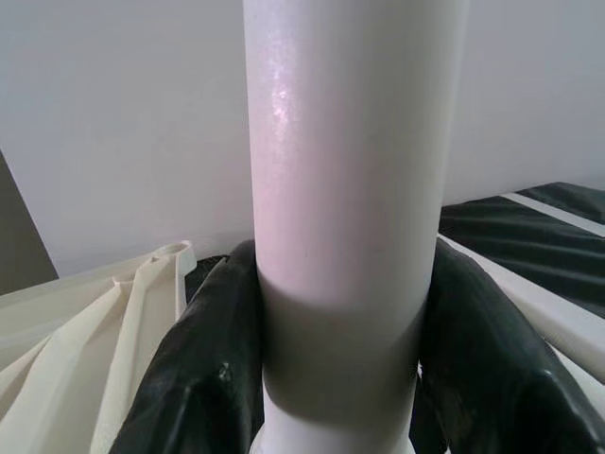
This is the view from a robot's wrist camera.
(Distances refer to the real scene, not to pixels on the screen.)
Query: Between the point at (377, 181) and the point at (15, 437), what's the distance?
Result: Approx. 0.393 m
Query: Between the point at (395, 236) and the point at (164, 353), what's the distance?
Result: Approx. 0.042 m
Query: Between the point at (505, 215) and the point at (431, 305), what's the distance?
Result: Approx. 0.580 m
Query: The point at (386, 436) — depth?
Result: Approx. 0.078 m
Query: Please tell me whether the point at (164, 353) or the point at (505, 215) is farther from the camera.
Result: The point at (505, 215)
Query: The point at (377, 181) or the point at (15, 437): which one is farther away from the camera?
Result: The point at (15, 437)
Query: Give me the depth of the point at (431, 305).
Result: Approx. 0.072 m
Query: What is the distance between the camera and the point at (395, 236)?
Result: Approx. 0.063 m
